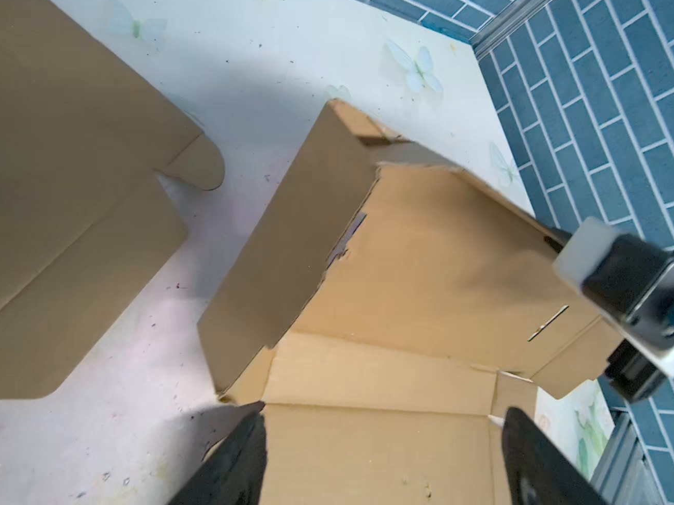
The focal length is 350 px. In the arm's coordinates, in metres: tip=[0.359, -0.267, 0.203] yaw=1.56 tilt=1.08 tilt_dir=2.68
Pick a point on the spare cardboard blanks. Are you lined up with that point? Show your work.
Spare cardboard blanks: at (6, 155)
Where the gripper would land if lowered straight down: (190, 414)
Offset right in the image ≈ -0.130 m
Offset up in the image ≈ 0.132 m
Image right, in the arm's axes = (cos(yaw), sin(yaw)) = (cos(1.56), sin(1.56)) = (0.011, 1.000)
Image up, in the arm's axes = (-sin(yaw), cos(yaw)) = (-1.000, 0.011)
Move = offset right · image right + offset up · image up = -0.130 · (0.011, 1.000) + 0.132 · (-1.000, 0.011) = (-0.133, -0.129) m
Target = tip + move = (0.359, -0.267) + (-0.133, -0.129) = (0.226, -0.396) m
Length of the move = √((-0.133)² + (-0.129)²) = 0.185 m
Lined up (within 0.02 m)? 0.185 ≥ 0.02, so no
